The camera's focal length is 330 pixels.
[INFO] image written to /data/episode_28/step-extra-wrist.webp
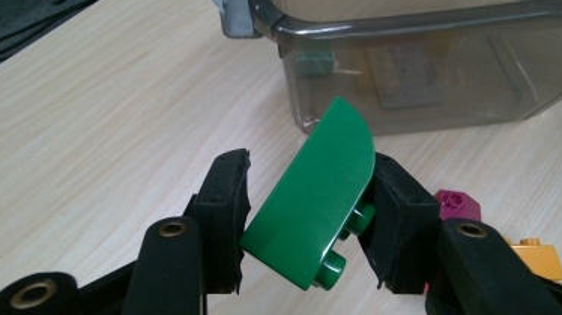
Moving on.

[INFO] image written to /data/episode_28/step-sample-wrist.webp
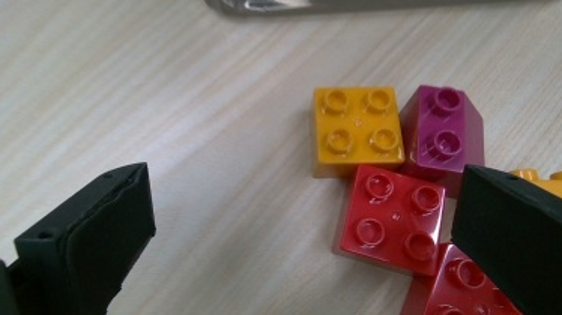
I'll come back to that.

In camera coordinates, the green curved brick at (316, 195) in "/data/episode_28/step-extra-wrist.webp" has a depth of 8.8 cm.
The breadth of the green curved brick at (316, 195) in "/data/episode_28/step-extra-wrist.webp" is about 2.7 cm.
